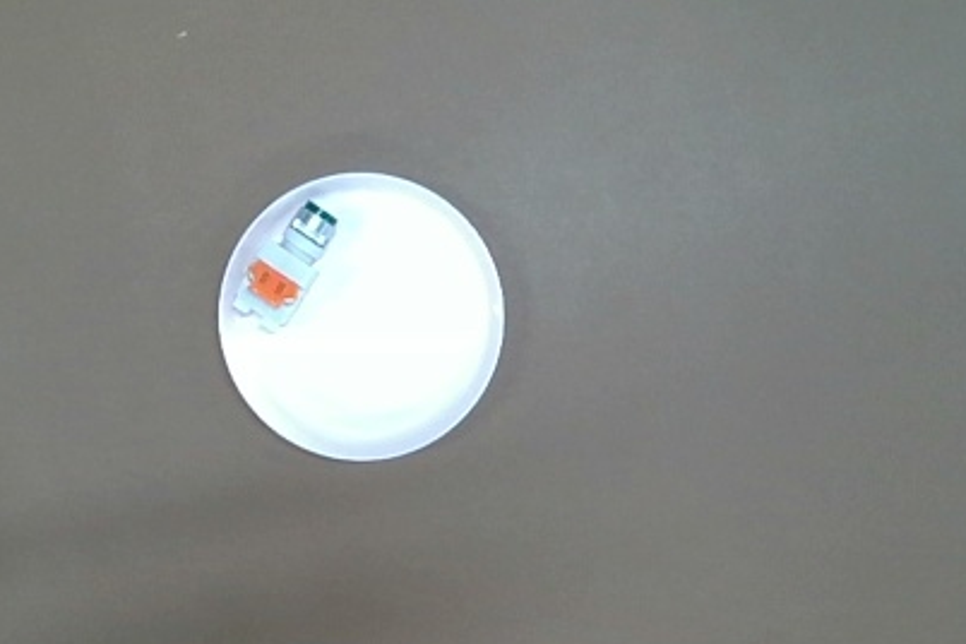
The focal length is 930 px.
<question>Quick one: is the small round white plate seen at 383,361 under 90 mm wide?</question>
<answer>no</answer>
